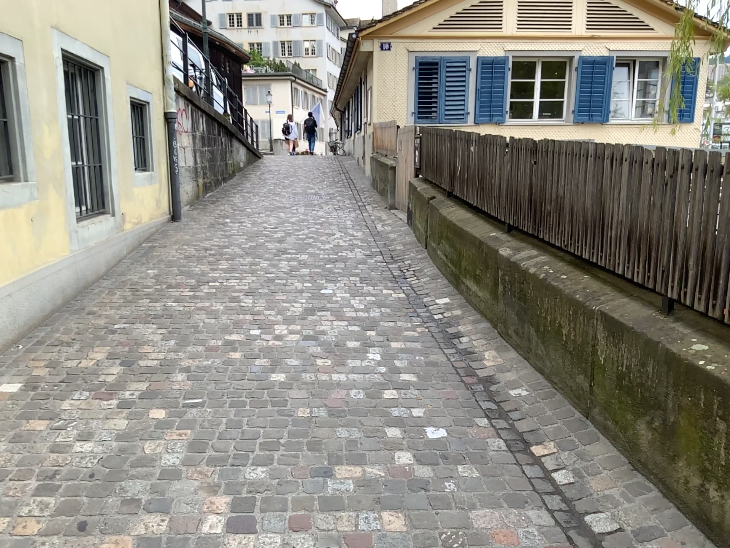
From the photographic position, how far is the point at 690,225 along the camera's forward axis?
2.30 m

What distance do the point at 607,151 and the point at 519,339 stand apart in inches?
52.2

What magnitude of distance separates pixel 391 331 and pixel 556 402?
1.35m

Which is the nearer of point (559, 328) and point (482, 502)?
point (482, 502)

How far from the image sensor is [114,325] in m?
4.08

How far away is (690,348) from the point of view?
218 centimetres

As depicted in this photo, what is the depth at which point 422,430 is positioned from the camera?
2.81m

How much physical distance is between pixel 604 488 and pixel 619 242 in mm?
1109

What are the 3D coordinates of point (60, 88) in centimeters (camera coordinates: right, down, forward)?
(-211, -131, 427)

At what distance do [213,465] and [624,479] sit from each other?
1.65 m

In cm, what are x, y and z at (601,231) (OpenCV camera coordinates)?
(119, -21, 296)

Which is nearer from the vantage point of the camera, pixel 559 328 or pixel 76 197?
pixel 559 328

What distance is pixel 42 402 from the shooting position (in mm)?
2930

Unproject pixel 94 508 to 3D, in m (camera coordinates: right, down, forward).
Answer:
(-0.95, 0.84, 2.18)

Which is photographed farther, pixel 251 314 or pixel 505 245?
pixel 251 314

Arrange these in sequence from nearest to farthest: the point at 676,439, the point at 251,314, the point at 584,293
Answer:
the point at 676,439 < the point at 584,293 < the point at 251,314

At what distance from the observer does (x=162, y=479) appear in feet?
7.79

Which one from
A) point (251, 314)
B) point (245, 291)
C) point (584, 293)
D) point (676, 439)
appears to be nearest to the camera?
point (676, 439)

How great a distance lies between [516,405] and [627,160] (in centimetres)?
129

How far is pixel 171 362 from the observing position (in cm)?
348

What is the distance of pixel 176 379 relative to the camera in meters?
3.25

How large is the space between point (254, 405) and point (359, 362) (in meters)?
0.80

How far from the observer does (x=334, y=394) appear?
3152 millimetres
